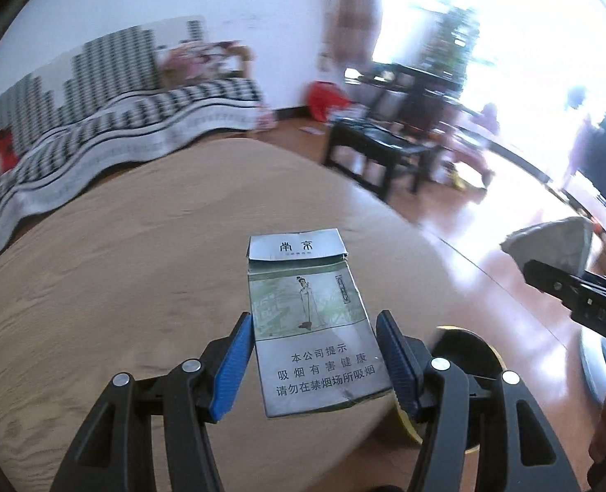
How far back from the lens is the spot at column 222, row 311, in centimeters? Return JSON.
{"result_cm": 20.6}
I'm trying to tell which is farther from the camera, the spot at column 403, row 52 or the spot at column 340, row 222. Return JSON.
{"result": "spot at column 403, row 52"}
The spot at column 401, row 212 is how far from the camera, in centimeters? Return JSON.
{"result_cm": 108.5}
Who's closer to the camera, the spot at column 373, row 70 or the spot at column 389, row 389? Return JSON.
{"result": "spot at column 389, row 389"}
Depth estimate for the spot at column 466, row 201, please. (Unit: centimeters) Return JSON.
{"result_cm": 123.4}
